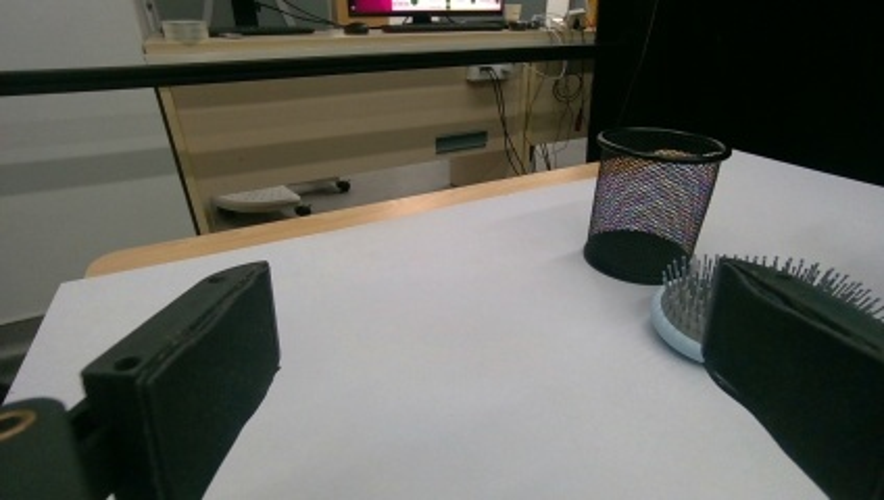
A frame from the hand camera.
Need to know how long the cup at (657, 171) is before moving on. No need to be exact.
12 cm

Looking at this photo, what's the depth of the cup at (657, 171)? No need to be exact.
30 cm

